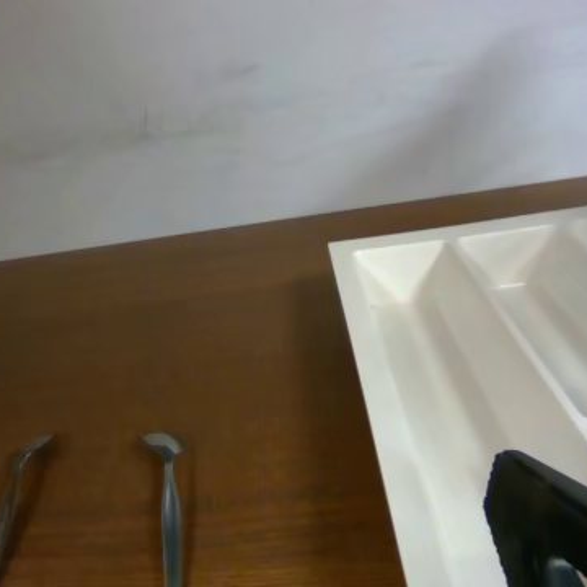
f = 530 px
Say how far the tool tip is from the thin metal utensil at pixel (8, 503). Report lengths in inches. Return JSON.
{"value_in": 10.8}
